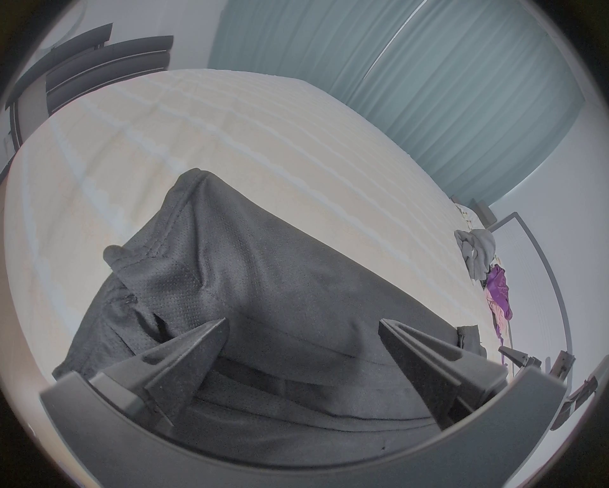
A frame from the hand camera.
In terms of depth, which comes first from the camera: the spot at pixel (200, 331) or the spot at pixel (229, 191)?
the spot at pixel (200, 331)
Which is nearest the camera out of the spot at pixel (378, 151) and the spot at pixel (233, 377)?
the spot at pixel (233, 377)
Which of the spot at pixel (445, 174) and the spot at pixel (288, 92) is at the greater distance from the camera?
the spot at pixel (445, 174)
Calculate the distance from the spot at pixel (378, 151) to the spot at pixel (288, 92).
0.357 m
Tell me how far into the scene the spot at pixel (227, 192) sits, measured from the camera.
0.124 m
